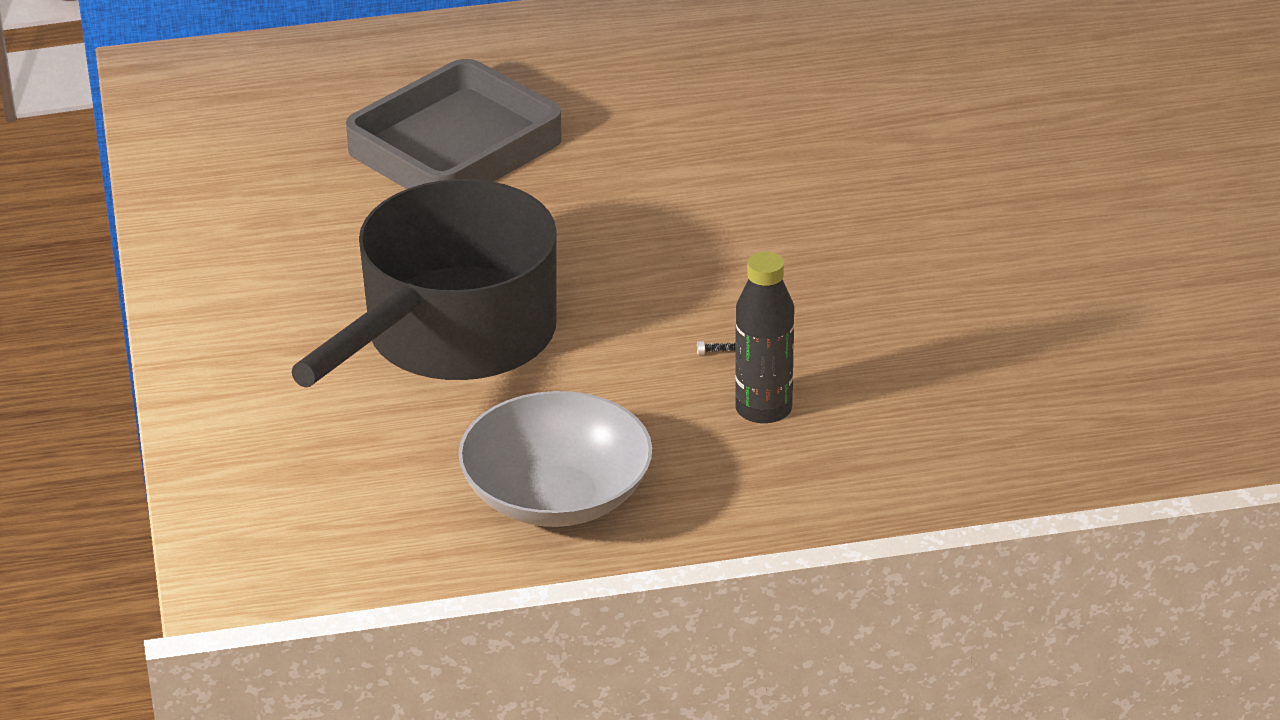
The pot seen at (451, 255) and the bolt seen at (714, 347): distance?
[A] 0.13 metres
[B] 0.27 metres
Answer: [B]
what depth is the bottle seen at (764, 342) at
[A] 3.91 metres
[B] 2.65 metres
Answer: [B]
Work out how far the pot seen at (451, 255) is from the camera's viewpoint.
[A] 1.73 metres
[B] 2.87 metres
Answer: [B]
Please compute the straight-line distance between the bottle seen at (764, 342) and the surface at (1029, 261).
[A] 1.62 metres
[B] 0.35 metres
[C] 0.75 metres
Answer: [B]
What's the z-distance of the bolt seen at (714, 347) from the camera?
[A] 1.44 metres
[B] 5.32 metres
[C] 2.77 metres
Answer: [C]
